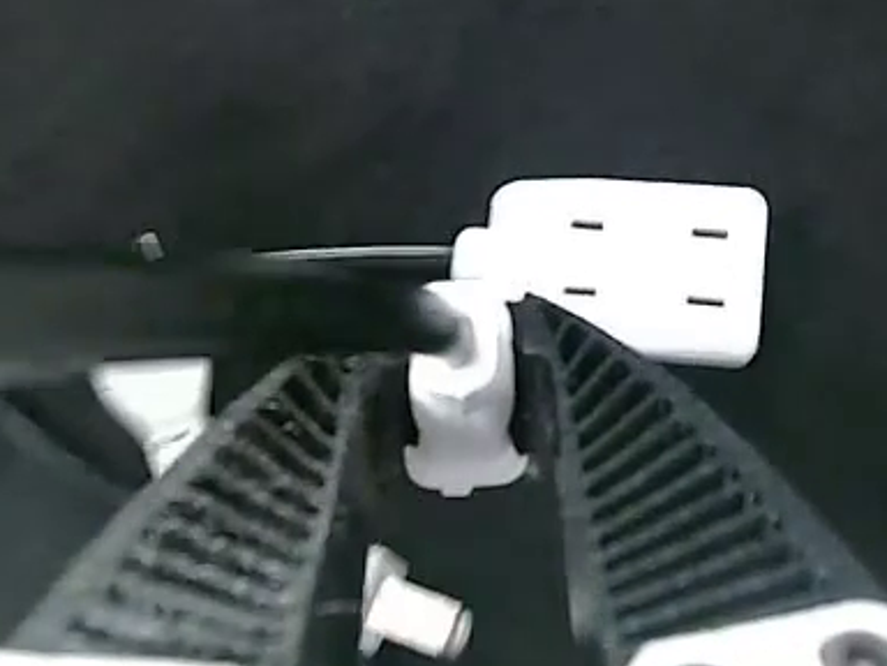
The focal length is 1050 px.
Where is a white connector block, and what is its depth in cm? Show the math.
Position in the image: (657, 262)
Opposite edges: (453, 256), (762, 279)
Span in pixels = √((762 − 453)² + (279 − 256)²) = 310 px
Physical span ≈ 5.4 cm
Depth = focal length × physical span / span in pixels = 1050 × 5.4 / 310 = 18.3 cm
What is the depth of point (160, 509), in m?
0.093
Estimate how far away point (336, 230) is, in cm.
21.3
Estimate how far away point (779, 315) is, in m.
0.199
